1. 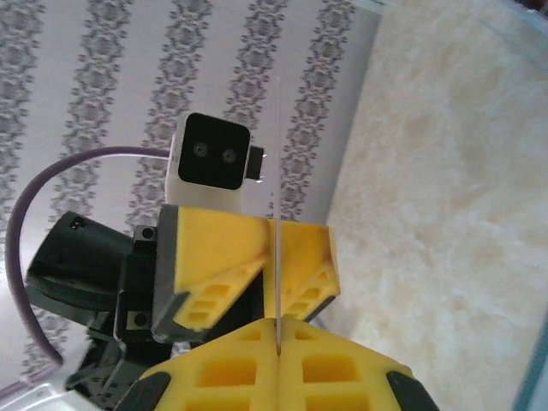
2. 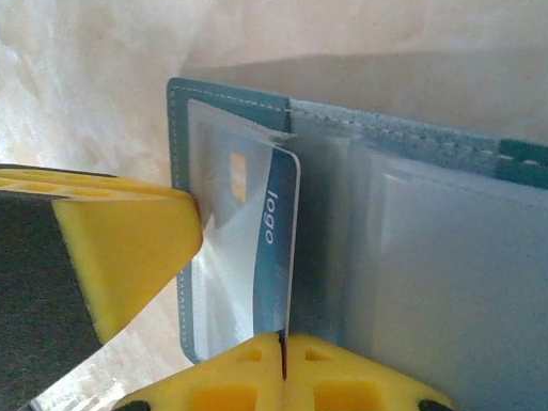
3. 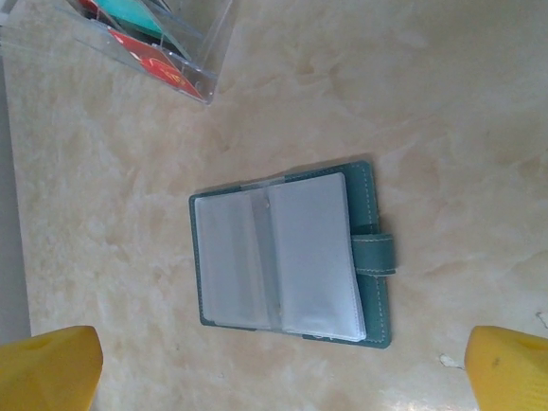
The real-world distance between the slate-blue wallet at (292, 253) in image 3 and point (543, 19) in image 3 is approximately 17.0cm.
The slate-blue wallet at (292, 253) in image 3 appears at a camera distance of 23.1cm.
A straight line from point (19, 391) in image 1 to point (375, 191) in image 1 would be 45.9cm long.
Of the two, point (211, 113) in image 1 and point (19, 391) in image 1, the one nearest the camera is point (19, 391) in image 1.
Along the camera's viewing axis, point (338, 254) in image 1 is 56.3cm out.
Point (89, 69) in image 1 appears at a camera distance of 59.8cm.
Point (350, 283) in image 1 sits 49.9cm from the camera.
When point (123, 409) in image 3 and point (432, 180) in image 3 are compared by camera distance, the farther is point (123, 409) in image 3.
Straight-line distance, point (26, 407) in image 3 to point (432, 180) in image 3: 18.1cm.
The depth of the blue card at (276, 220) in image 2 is 9.2cm.
